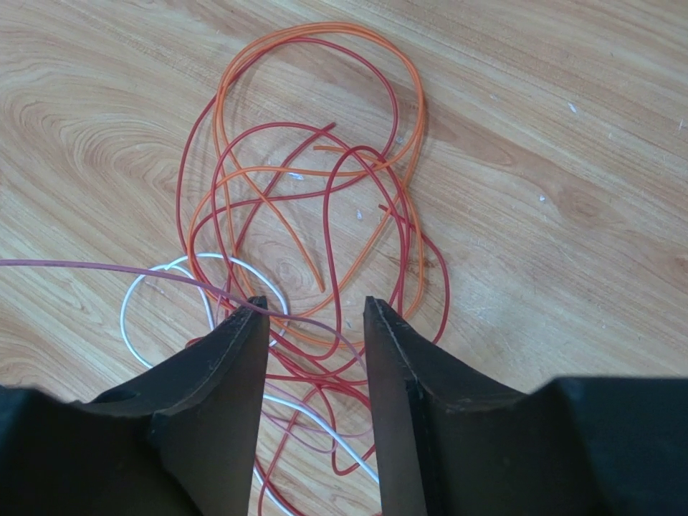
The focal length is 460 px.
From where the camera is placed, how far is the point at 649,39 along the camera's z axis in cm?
19.7

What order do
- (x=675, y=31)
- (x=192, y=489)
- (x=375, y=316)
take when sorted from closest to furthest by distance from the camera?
(x=192, y=489) < (x=375, y=316) < (x=675, y=31)

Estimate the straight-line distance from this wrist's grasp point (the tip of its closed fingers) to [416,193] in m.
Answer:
0.10

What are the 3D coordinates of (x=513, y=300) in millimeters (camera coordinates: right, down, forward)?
(78, 20, 217)

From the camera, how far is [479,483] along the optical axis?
0.05 metres

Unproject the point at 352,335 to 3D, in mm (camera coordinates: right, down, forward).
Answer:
(4, 39, 234)

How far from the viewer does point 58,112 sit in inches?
10.08

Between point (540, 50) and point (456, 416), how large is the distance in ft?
0.67

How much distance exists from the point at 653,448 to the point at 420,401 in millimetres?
39

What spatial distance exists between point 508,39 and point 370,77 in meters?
0.06

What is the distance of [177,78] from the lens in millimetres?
240

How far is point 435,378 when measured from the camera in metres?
0.08

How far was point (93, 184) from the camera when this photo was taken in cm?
25.6

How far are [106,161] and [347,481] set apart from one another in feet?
0.72

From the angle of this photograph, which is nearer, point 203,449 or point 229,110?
point 203,449

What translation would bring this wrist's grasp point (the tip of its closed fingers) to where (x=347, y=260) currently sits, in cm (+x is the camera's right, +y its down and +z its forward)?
(1.1, -1.5, 8.2)

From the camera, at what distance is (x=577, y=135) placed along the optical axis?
0.674 ft

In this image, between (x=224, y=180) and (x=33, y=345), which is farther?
(x=33, y=345)

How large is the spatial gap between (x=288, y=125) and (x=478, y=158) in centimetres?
9.1

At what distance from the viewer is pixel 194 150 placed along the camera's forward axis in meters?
0.24

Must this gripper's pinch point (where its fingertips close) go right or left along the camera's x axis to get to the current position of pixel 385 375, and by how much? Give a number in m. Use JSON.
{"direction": "right", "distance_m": 0.019}

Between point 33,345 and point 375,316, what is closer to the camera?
point 375,316

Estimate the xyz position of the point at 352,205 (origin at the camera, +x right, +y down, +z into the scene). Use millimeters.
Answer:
(4, -26, 228)

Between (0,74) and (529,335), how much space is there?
32.9 cm

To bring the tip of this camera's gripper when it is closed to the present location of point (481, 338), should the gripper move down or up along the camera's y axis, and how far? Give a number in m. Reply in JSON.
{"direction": "down", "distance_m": 0.021}

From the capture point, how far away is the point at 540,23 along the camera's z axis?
8.03 inches

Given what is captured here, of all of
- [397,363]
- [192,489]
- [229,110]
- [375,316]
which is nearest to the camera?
[192,489]
